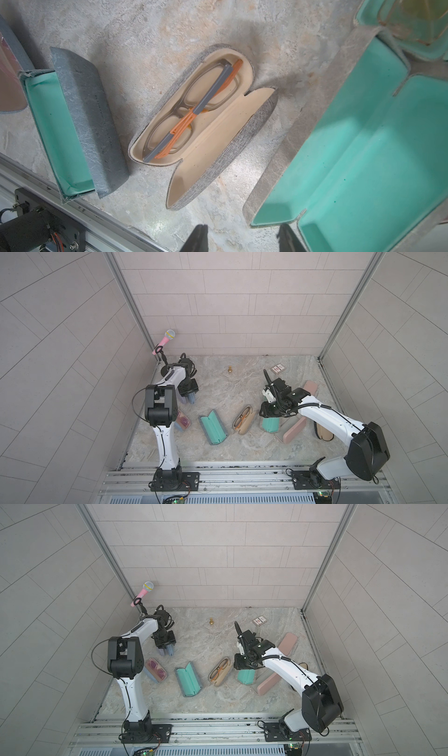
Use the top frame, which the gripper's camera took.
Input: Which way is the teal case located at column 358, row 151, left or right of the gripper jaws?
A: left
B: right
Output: B: right
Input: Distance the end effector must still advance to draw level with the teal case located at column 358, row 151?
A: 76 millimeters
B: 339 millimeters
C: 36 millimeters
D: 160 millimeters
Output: A: 76 millimeters
